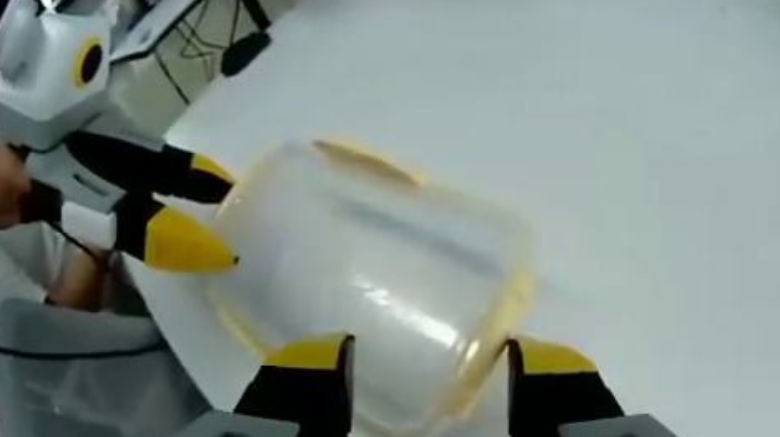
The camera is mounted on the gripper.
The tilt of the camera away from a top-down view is 37 degrees.
